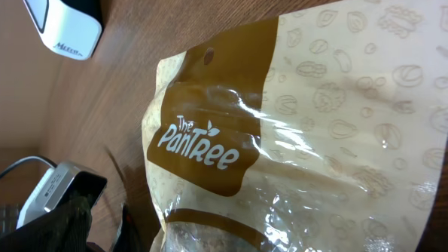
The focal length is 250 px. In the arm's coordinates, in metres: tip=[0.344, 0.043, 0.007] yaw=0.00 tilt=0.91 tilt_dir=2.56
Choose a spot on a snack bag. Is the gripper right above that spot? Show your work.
Snack bag: at (294, 123)
Where the gripper would land: (218, 204)
Offset right in the picture ≈ 0.029 m
Offset up in the picture ≈ 0.033 m
Picture right, in the arm's axes = (cos(yaw), sin(yaw)) = (cos(0.00), sin(0.00)) = (1.000, 0.000)
Picture up, in the arm's axes = (-sin(yaw), cos(yaw)) = (0.000, 1.000)
Move = offset right × picture right + offset up × picture up = 0.029 × (1.000, 0.000) + 0.033 × (0.000, 1.000) = (0.029, 0.033) m
Goal = tip + move = (0.344, 0.043) + (0.029, 0.033) = (0.373, 0.076) m
Length of the move = √(0.029² + 0.033²) = 0.044 m
Lined up (within 0.02 m)? 0.044 ≥ 0.02, so no
